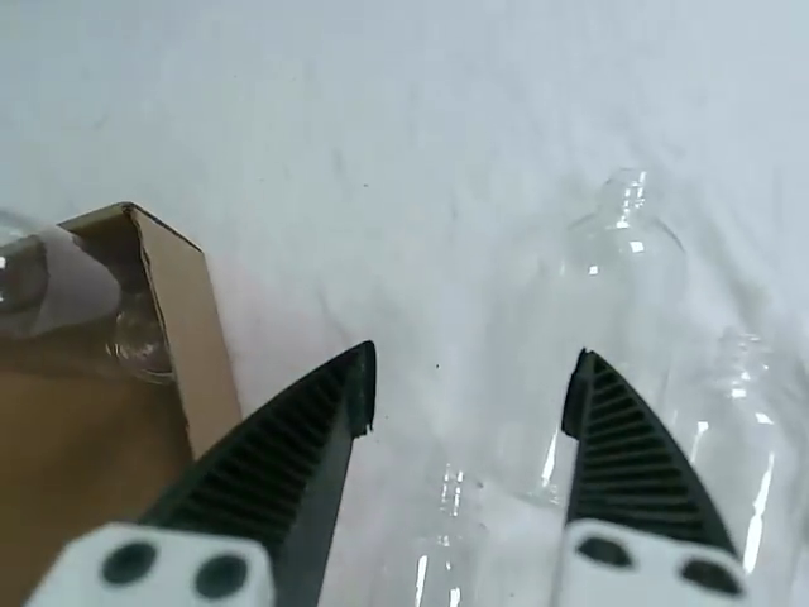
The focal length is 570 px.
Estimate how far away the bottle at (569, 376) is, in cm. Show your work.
Physical span ≈ 13.5 cm
Endpoints: (542, 503), (612, 177)
Apparent span = √((612 − 542)² + (503 − 177)²) = 333 px
Depth = focal length × physical span ÷ apparent span = 570 × 13.5 ÷ 333 = 23.1 cm
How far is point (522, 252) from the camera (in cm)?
23.3
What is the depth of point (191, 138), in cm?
26.7
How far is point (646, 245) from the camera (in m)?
0.23
